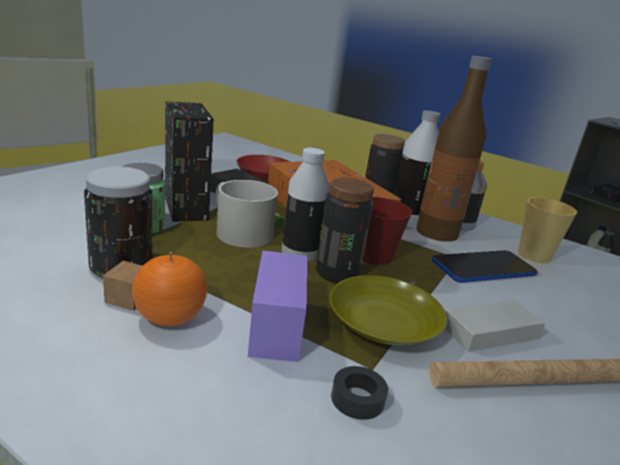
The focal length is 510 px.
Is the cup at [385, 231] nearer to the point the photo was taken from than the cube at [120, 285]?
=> No
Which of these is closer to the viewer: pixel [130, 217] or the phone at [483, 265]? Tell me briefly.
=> Pixel [130, 217] sits closer.
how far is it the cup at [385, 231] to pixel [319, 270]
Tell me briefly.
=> roughly 4.5in
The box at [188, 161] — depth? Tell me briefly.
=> That's 30.5in.
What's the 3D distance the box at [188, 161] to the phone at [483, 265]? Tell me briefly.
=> Roughly 19.1in in a straight line.
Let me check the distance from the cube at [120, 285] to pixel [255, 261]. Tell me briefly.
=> Straight line: 8.1in.
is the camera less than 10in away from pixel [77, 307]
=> No
